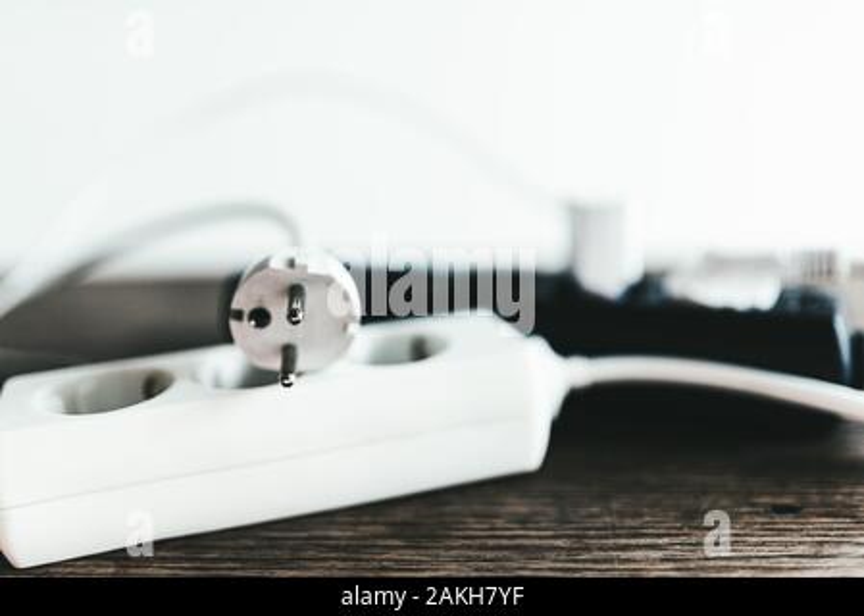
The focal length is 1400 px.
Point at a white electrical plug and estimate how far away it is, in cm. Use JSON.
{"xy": [295, 312], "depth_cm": 39.3}
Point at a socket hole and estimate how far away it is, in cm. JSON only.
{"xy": [112, 391], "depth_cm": 42.8}
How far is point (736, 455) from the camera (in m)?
0.447
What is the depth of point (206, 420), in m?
0.396
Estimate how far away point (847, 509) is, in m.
0.410
